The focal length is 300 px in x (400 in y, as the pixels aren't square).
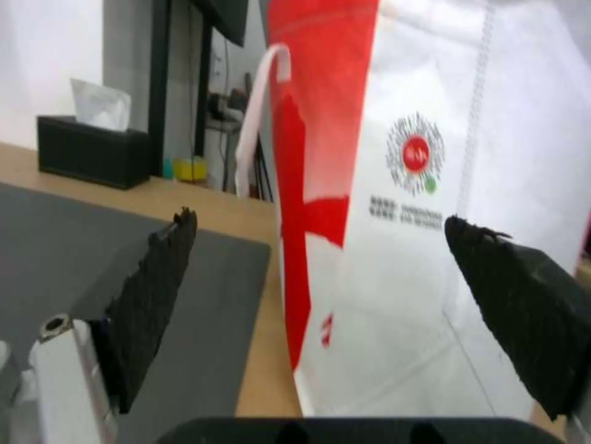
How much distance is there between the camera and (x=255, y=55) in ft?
8.84

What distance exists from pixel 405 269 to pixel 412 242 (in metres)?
0.02

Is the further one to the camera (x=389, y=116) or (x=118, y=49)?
(x=118, y=49)

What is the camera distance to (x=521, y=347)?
0.09 meters

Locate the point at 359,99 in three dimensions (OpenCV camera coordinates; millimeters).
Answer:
(48, -67, 222)

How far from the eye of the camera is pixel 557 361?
0.08 m

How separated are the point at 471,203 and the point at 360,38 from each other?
0.412 feet

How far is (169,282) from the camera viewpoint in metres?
0.10

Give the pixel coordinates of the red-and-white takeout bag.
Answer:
(400,215)

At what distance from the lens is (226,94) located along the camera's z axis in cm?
248.6

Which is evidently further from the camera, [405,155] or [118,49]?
[118,49]

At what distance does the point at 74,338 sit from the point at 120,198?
26.69 inches

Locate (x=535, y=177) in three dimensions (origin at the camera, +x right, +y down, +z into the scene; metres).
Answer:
(0.181, -0.024, 0.223)

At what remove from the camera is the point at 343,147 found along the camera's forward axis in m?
0.23

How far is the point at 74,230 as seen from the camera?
1.570 ft

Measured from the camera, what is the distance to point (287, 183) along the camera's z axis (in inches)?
10.88

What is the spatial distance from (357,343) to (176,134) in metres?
1.16

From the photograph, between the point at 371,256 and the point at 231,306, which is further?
the point at 231,306
